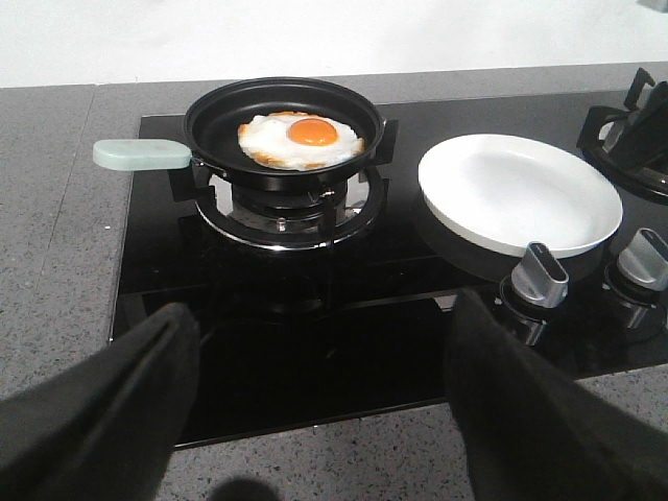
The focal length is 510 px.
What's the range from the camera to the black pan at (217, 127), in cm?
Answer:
45.9 cm.
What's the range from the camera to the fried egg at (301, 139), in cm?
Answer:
43.6 cm.
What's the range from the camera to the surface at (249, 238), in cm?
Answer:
43.2 cm.
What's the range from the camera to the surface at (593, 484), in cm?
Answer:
6.8 cm.
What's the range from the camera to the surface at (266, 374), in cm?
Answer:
34.2 cm.
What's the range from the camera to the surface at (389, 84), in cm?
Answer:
71.1 cm.
